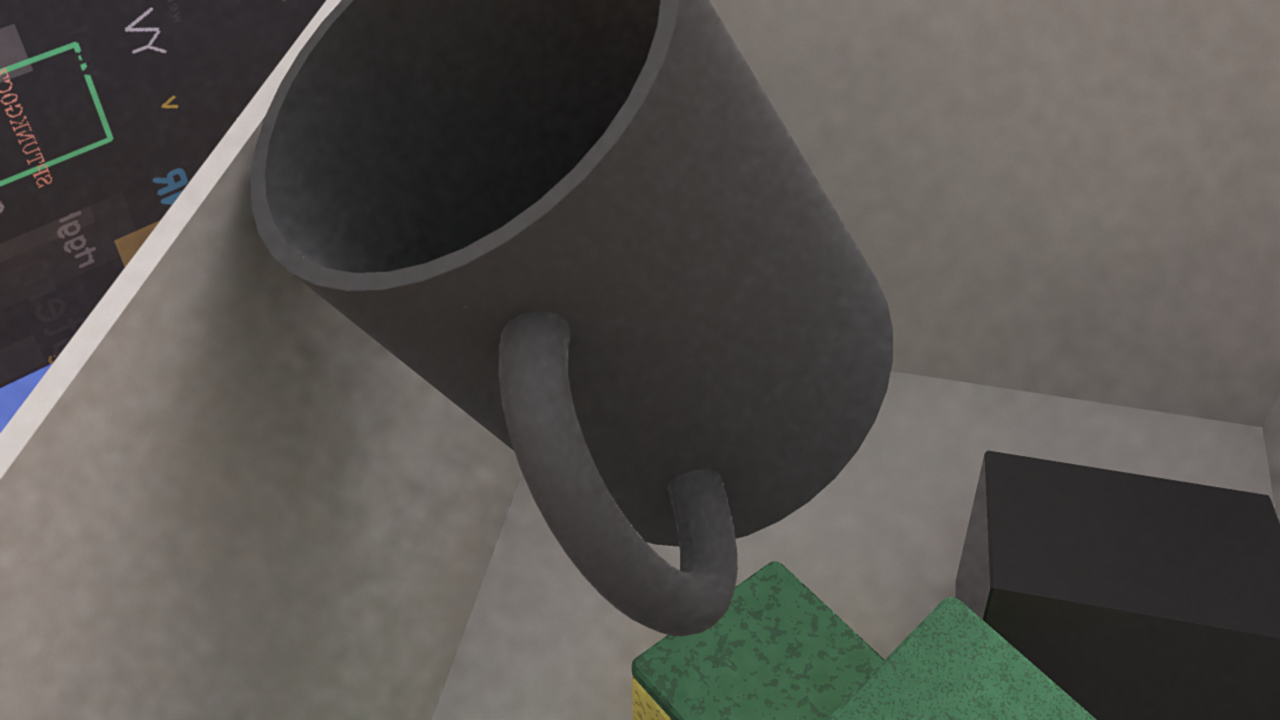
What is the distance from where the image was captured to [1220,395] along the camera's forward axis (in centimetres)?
44.7

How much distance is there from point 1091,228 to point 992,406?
3.17 inches

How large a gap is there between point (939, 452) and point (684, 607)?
0.274 m

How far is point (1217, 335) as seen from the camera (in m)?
0.428

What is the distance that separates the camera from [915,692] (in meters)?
0.289

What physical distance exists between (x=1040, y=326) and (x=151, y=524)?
32.7 cm

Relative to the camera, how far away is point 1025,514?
356mm

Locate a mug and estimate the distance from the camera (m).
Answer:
[609, 269], 0.184 m

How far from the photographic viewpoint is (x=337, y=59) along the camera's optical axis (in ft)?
0.735

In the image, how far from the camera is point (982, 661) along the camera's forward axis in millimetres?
289

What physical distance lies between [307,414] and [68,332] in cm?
41.7

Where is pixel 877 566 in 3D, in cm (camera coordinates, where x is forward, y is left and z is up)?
(41.3, -7.7, -6.7)

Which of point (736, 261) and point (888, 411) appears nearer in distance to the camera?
point (736, 261)

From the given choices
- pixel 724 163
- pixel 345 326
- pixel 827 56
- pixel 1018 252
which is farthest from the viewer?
pixel 1018 252

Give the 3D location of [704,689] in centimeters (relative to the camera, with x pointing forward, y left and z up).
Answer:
(34.5, -1.7, -8.9)

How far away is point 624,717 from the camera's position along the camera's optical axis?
1.233 ft

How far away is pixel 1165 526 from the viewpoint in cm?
35.4

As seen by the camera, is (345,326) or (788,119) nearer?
(345,326)
